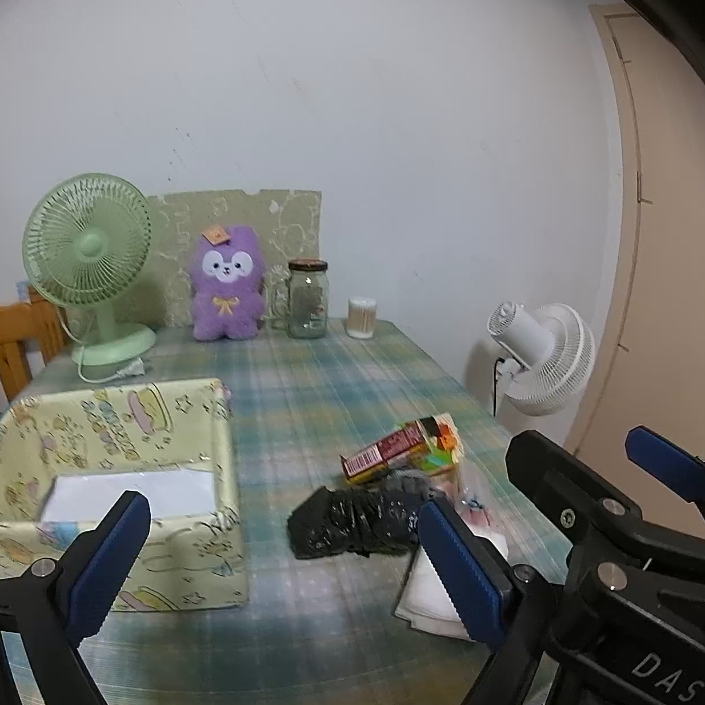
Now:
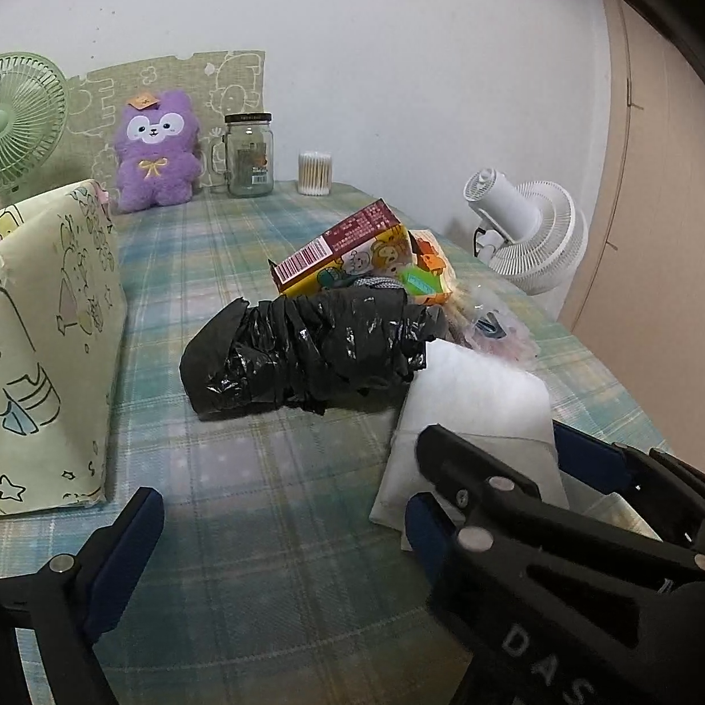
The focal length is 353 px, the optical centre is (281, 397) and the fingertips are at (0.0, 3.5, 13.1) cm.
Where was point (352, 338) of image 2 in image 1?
[389, 526]
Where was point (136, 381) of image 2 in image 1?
[250, 528]
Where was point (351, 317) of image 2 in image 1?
[389, 513]
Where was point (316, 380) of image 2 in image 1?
[367, 542]
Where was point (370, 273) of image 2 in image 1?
[404, 466]
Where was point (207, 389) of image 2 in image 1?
[307, 546]
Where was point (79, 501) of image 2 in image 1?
[234, 604]
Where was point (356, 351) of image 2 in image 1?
[390, 532]
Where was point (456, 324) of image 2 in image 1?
[453, 496]
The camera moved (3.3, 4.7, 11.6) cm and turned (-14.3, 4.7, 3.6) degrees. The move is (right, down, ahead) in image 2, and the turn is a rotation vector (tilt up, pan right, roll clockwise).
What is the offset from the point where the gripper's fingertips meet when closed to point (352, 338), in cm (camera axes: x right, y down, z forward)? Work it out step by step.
In image 1: (389, 526)
Lens distortion: too large to triangulate
Depth ≈ 13.2 cm
Right of the camera = (x − centre x) × depth ÷ focal length = (352 − 281) × 13.2 ÷ 353 = 2.7 cm
Down from the camera = (y − centre y) × depth ÷ focal length = (338 − 397) × 13.2 ÷ 353 = -2.2 cm
Offset = (right, down, depth) − fingertips = (2.7, -2.2, 13.2) − (0.0, 3.5, 13.1) = (2.7, -5.7, 0.1) cm
Between the fingers? no
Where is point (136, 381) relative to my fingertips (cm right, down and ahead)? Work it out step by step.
In image 1: (250, 528)
Lens distortion: too large to triangulate
Depth ≈ 17.4 cm
Right of the camera ≈ -7.6 cm
Down from the camera ≈ -0.8 cm
Offset = (right, down, depth) − fingertips = (-7.6, -0.8, 17.4) − (0.0, 3.5, 13.1) = (-7.6, -4.3, 4.3) cm
Between the fingers? no
